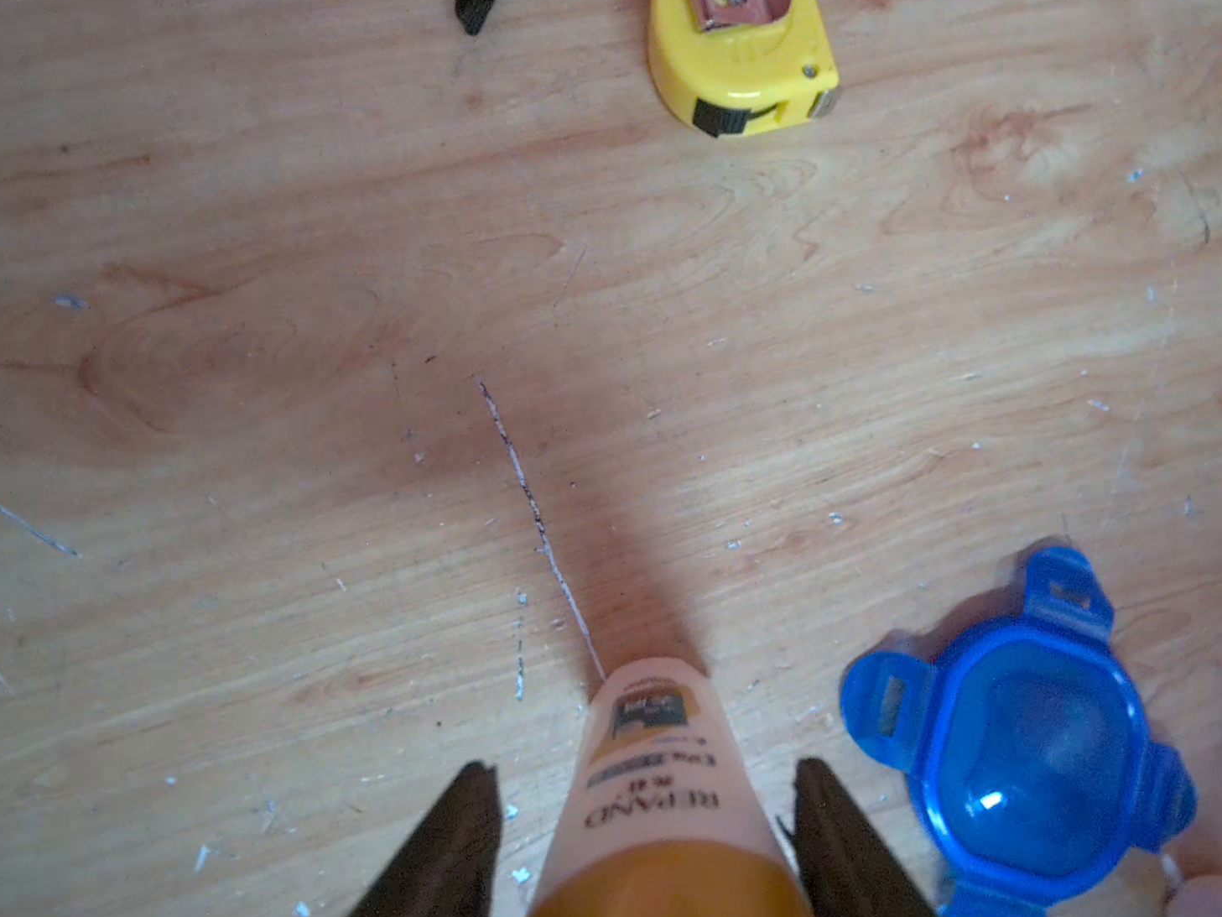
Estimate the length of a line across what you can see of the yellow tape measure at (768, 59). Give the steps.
Real size: about 6.1 cm
Edges: (647, 59), (834, 59)
Size in the image = 834 - 647 = 187 px
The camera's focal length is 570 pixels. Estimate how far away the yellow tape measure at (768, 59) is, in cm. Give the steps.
Distance = focal length * real size / size in the image = 570 * 6.1 / 187 = 18.6 cm
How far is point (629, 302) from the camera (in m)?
0.192
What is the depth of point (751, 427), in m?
0.193
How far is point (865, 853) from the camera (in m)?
0.072
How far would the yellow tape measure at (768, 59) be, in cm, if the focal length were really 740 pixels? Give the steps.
Distance = focal length * real size / size in the image = 740 * 6.1 / 187 = 24.1 cm
